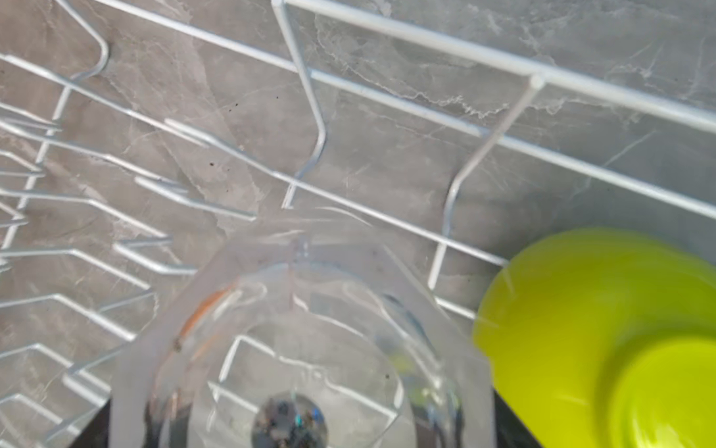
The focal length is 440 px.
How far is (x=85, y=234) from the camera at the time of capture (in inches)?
10.07

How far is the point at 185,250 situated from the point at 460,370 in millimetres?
199

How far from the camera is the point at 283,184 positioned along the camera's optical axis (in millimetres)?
247

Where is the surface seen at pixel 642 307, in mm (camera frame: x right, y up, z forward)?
(91, -23, 162)

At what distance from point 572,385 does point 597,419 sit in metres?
0.01

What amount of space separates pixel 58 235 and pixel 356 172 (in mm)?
187

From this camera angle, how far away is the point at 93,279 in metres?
0.26

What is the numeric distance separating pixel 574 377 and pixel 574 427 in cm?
1.5

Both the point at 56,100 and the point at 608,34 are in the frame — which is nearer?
the point at 608,34

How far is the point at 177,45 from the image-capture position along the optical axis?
252mm

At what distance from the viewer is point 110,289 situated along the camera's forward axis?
25.5cm

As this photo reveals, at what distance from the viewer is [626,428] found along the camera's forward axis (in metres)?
0.15

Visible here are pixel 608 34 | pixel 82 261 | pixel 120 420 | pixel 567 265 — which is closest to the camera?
pixel 120 420

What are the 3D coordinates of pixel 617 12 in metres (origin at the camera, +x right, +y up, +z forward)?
(0.134, 0.104, 0.235)

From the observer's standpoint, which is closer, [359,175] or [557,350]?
[557,350]

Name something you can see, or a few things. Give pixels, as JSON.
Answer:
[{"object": "clear glass cup", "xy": [298, 416]}]

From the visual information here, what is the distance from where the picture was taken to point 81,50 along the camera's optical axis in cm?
25.7

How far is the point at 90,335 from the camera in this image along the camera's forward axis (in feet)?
0.84
